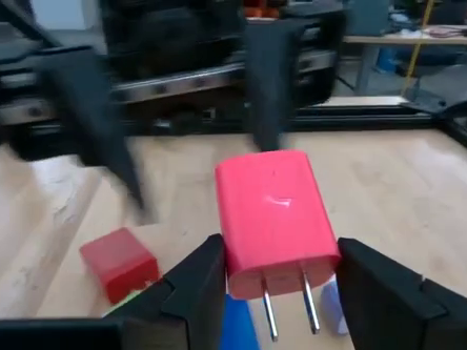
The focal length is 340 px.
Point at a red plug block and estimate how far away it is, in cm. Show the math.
Pixel: (117, 258)
Edges: (98, 277), (145, 247)
Apparent size = √((145 - 98)² + (277 - 247)²) = 56 px
Real size ≈ 4.3 cm
Distance from the camera = focal length · real size / apparent size = 340 · 4.3 / 56 = 26.1 cm
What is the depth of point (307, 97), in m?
0.209
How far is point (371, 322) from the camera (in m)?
0.078
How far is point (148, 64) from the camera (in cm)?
16.8
